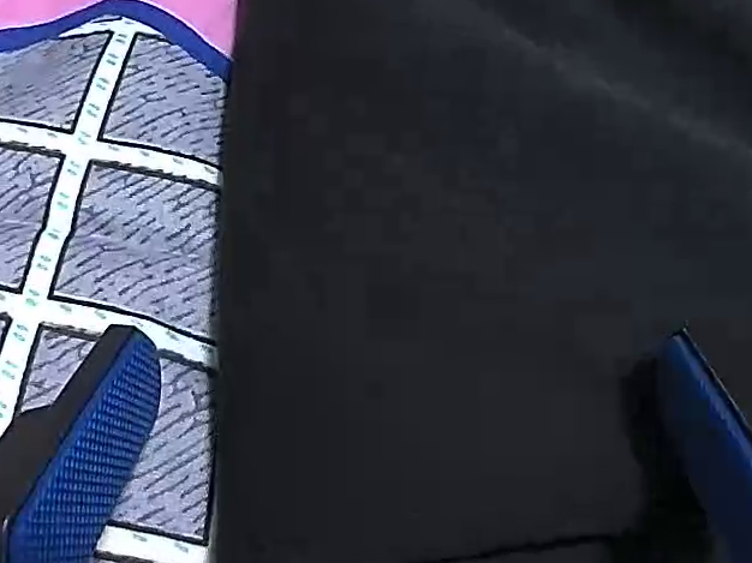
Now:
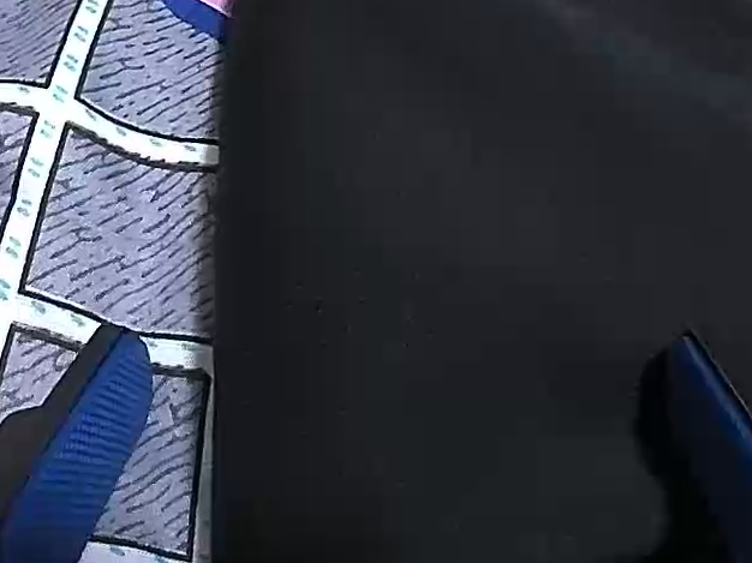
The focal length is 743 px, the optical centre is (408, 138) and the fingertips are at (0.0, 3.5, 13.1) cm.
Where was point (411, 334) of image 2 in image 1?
[398, 337]
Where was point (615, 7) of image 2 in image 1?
[597, 43]
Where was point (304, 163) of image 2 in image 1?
[305, 185]
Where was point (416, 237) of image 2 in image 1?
[403, 249]
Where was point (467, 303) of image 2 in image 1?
[448, 312]
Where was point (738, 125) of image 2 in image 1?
[719, 148]
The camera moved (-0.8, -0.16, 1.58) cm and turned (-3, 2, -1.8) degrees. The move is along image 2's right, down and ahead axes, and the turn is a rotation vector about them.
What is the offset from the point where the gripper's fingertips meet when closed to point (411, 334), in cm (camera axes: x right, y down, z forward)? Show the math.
In image 1: (398, 337)
Lens distortion: small
With the camera's turn undone = (398, 337) rotated by (3, -2, 1.8) degrees = (367, 295)
Disparity in x = 367 - 411 = -44 px
Pixels from centre = 367 - 408 = -41 px
Depth = (focal length * move right - pixels from centre * move ahead) / disparity = (743 * (-0.8) - (-41) * 1.58) / (-44) = (-594.4 - (-64.78)) / (-44) = -529.62 / (-44) = 12.0 cm
Right of the camera = (x - centre x) * depth / focal length = (411 - 408) * 12.0 / 743 = 0.0 cm
Down from the camera = (y - centre y) * depth / focal length = (334 - 138) * 12.0 / 743 = 3.2 cm
Offset = (right, down, depth) - fingertips = (0.0, 3.2, 12.0) - (0.0, 3.5, 13.1) = (0.0, -0.3, -1.1) cm
Between the fingers? yes
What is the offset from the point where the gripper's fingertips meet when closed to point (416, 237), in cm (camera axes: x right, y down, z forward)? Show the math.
In image 1: (403, 249)
Lens distortion: small
With the camera's turn undone = (403, 249) rotated by (3, -2, 1.8) degrees = (374, 209)
Disparity in x = 374 - 416 = -42 px
Pixels from centre = 374 - 408 = -34 px
Depth = (focal length * move right - pixels from centre * move ahead) / disparity = (743 * (-0.8) - (-34) * 1.58) / (-42) = (-594.4 - (-53.72)) / (-42) = -540.68 / (-42) = 12.9 cm
Right of the camera = (x - centre x) * depth / focal length = (416 - 408) * 12.9 / 743 = 0.1 cm
Down from the camera = (y - centre y) * depth / focal length = (237 - 138) * 12.9 / 743 = 1.7 cm
Offset = (right, down, depth) - fingertips = (0.1, 1.7, 12.9) - (0.0, 3.5, 13.1) = (0.1, -1.8, -0.2) cm
Between the fingers? maybe
